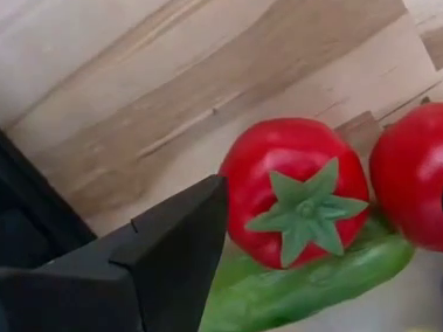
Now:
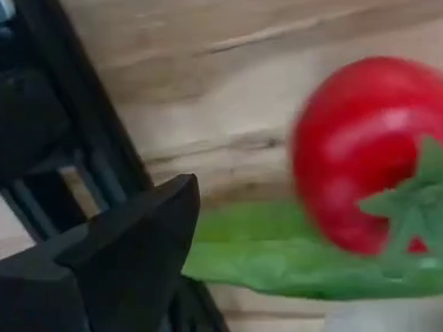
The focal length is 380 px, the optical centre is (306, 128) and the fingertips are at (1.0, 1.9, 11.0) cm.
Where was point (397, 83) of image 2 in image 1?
[270, 138]
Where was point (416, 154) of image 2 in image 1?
[273, 187]
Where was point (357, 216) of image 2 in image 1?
[263, 237]
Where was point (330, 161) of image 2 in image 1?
[237, 205]
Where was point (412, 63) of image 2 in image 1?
[282, 120]
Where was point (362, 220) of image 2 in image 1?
[271, 238]
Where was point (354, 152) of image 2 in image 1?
[248, 194]
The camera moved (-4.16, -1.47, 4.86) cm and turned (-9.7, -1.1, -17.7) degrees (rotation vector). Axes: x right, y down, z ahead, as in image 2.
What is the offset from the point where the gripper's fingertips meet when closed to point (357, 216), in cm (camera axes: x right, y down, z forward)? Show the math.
Match in image 1: (263, 237)
Lens distortion: small
Without the rotation = (263, 237) rotated by (9.7, 1.1, 17.7) degrees = (251, 154)
Shift in x = 251 - 357 = -106 px
Pixels from centre = 251 - 306 = -55 px
Depth = (focal length × move right - pixels from centre × move ahead) / shift = (380 × (-4.16) - (-55) × 4.86) / (-106) = (-1580.8 - (-267.3)) / (-106) = -1313.5 / (-106) = 12.4 cm
Right of the camera = (x - centre x) × depth / focal length = (357 - 306) × 12.4 / 380 = 1.7 cm
Down from the camera = (y - centre y) × depth / focal length = (216 - 128) × 12.4 / 380 = 2.9 cm
Offset = (right, down, depth) - fingertips = (1.7, 2.9, 12.4) - (1.0, 1.9, 11.0) = (0.7, 1.0, 1.4) cm
If I closed now, would that point be between the fingertips? maybe
